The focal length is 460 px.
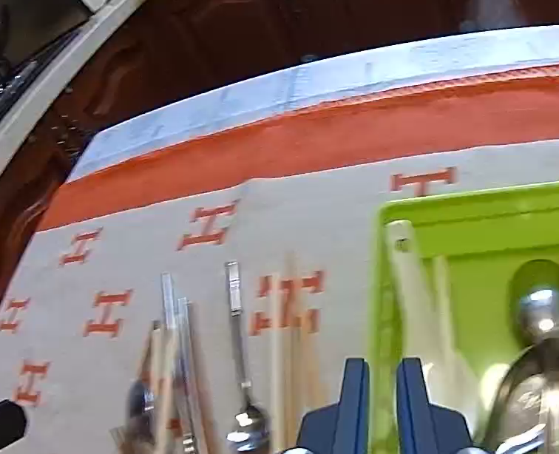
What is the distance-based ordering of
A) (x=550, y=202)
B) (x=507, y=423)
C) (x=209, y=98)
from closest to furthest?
(x=507, y=423), (x=550, y=202), (x=209, y=98)

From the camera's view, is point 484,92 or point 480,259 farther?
point 484,92

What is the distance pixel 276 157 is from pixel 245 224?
0.073 m

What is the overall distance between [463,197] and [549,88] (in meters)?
0.184

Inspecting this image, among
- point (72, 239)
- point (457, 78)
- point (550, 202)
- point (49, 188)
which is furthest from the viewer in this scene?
point (49, 188)

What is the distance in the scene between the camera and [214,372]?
0.910ft

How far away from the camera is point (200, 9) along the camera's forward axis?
947 mm

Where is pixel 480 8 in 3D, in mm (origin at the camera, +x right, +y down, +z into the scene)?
(388, -460, 785)

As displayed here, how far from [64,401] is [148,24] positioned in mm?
894

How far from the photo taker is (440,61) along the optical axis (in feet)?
1.316

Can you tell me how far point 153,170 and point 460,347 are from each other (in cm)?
36.8

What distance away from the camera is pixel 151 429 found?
0.868ft

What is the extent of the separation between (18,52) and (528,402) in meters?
1.262

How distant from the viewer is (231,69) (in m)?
1.054

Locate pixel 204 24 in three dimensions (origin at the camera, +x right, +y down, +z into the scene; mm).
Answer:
(-193, -468, 976)

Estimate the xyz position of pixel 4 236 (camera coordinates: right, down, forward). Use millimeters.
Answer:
(-427, 8, 603)

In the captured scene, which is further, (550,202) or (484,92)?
(484,92)

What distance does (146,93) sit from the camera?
96.3 cm

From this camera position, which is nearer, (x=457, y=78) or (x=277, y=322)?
(x=277, y=322)

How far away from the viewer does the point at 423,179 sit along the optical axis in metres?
0.305

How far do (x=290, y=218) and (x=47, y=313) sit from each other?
0.269m

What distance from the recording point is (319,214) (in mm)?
325

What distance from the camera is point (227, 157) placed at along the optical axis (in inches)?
16.71
